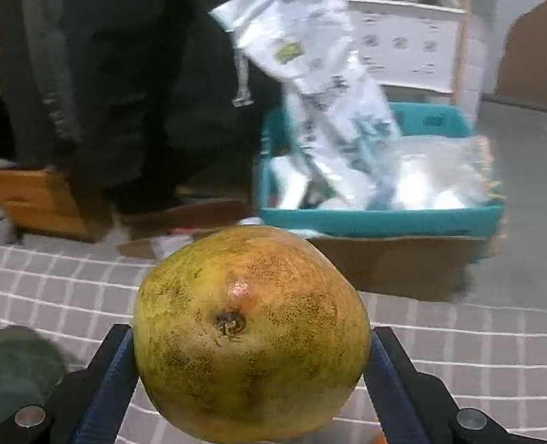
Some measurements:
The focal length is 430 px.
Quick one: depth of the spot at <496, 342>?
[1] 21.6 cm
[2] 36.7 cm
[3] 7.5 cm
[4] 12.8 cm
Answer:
2
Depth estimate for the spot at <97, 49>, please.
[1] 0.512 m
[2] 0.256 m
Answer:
1
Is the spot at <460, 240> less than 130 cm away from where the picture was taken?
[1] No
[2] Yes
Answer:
2
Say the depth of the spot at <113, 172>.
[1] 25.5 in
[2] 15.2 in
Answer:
1
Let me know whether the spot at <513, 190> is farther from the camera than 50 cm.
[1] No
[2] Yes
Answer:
2
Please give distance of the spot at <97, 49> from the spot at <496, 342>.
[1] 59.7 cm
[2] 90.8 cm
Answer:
1
